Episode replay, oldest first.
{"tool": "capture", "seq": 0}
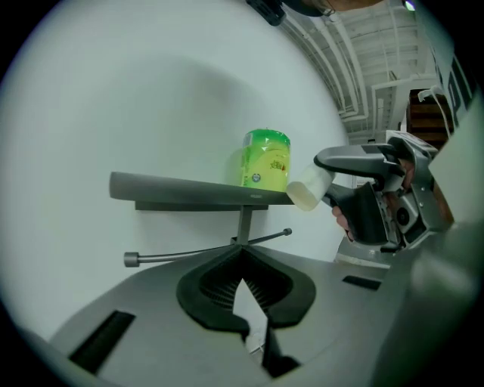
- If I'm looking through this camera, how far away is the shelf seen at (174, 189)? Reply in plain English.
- Depth: 8.2 cm.
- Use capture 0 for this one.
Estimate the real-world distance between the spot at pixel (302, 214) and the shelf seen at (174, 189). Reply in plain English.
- Somewhere around 42.7 cm.
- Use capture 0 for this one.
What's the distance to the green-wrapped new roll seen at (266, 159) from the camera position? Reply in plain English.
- About 16.8 cm.
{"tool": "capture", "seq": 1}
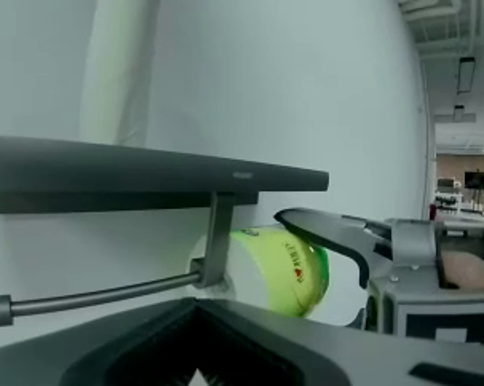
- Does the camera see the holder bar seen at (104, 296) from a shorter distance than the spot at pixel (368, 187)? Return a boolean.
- true
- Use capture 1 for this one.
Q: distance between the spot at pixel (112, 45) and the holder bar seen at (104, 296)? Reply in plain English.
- Just about 13.6 cm.
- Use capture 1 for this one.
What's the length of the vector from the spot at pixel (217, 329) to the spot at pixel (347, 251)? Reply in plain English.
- Estimated: 12.7 cm.
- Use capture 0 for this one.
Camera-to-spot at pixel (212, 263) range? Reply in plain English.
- The camera is 7.1 cm from the spot at pixel (212, 263).
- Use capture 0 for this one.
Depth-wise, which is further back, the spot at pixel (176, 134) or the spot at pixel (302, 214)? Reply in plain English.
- The farther one is the spot at pixel (302, 214).
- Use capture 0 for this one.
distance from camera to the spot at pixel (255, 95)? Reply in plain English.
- 23.6 cm or so.
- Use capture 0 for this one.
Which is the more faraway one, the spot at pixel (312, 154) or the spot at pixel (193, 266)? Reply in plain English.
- It would be the spot at pixel (312, 154).
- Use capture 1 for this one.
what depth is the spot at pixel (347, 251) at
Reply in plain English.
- Roughly 17.8 cm from the viewpoint.
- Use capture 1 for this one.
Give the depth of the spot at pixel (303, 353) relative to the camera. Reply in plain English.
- That's 6.3 cm.
